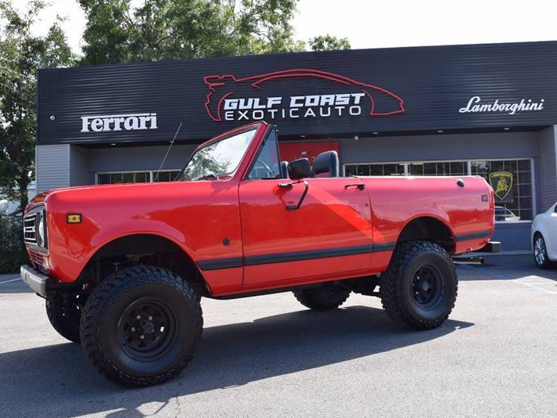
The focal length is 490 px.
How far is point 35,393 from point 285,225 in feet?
7.54

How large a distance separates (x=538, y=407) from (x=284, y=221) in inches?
89.0

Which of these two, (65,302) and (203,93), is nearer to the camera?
(65,302)

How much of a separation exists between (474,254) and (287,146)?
6.35 meters

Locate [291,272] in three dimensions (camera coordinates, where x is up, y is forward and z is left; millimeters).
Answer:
(-553, 4281, -113)

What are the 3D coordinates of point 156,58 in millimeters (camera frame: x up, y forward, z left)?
(7534, 24396, 6125)

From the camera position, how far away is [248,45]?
89.2 ft

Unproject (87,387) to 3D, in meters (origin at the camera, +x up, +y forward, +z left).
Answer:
(-1.35, 3.69, 1.45)

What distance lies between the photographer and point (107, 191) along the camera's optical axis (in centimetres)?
370

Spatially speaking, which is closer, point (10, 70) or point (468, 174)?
point (468, 174)

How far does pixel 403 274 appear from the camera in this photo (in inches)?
189

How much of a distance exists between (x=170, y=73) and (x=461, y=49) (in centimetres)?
798

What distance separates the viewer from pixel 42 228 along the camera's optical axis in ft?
12.2

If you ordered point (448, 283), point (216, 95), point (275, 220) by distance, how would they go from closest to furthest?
point (275, 220) → point (448, 283) → point (216, 95)

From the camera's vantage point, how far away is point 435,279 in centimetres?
514

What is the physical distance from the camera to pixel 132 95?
13.7 metres

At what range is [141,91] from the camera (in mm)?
13736

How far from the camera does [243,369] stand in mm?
4043

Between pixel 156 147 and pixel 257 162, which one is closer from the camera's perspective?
pixel 257 162

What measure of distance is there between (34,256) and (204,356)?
5.70 ft

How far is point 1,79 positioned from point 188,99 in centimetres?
1145

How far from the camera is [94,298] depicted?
3535 mm

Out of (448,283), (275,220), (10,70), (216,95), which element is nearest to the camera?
(275,220)
